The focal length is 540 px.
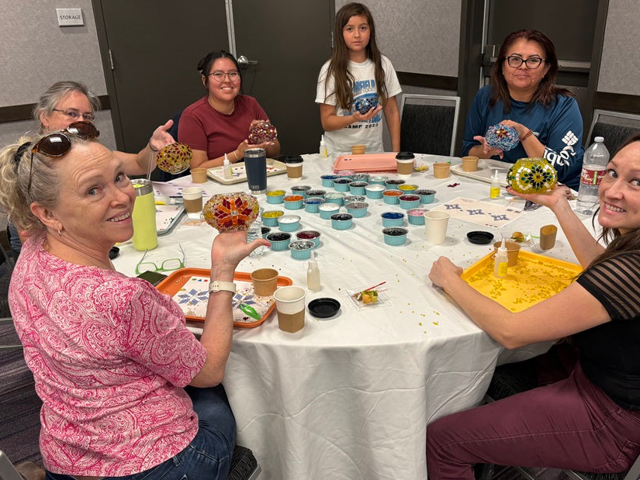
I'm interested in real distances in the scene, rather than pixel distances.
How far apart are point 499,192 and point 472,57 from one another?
269 cm

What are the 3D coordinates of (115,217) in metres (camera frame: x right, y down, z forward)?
(-0.47, -0.05, 1.24)

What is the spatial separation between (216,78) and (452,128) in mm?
1525

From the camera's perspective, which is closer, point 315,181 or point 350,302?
point 350,302

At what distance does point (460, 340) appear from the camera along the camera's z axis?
1.34 m

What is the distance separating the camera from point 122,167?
1.27m

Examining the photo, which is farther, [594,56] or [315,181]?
[594,56]

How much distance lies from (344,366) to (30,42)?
12.6ft

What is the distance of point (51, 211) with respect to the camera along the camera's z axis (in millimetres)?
1171

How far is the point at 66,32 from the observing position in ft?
13.4

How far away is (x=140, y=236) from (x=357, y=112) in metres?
1.81

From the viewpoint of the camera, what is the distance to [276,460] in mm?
1488

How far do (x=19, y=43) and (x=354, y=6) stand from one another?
248 centimetres

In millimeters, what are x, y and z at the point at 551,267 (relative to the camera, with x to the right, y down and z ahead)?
(708, 83, 1644)

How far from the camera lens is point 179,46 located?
14.9 feet

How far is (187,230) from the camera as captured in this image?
2.07 metres

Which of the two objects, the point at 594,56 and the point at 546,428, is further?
the point at 594,56

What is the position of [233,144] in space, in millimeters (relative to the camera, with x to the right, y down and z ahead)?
(-504, -560, 3148)

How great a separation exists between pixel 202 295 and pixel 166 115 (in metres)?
3.42

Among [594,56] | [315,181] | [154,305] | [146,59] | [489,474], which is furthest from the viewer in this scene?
[146,59]

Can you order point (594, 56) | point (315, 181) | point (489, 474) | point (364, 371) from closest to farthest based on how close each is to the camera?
1. point (364, 371)
2. point (489, 474)
3. point (315, 181)
4. point (594, 56)

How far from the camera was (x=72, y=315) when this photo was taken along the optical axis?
1.07 m

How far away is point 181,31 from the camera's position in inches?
177
